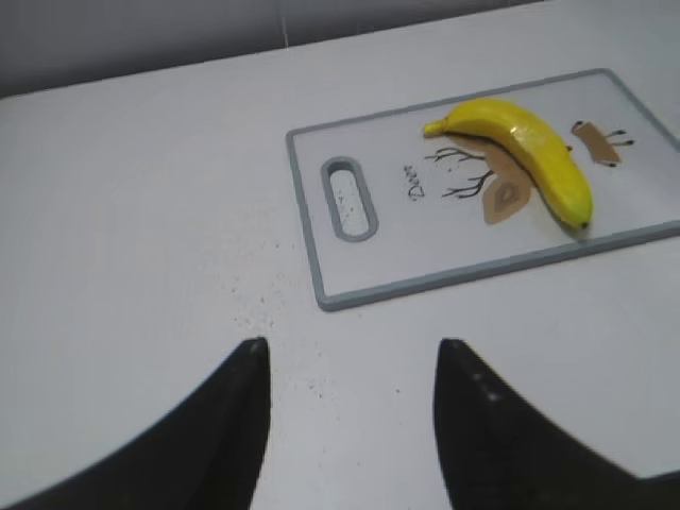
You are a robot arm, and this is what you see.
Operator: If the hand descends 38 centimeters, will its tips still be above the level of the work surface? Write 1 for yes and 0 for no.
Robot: 0
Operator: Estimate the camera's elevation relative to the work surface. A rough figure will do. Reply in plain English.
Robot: The camera is at 35 centimeters.
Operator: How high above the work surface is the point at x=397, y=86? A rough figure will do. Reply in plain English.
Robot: Its height is 0 centimeters.
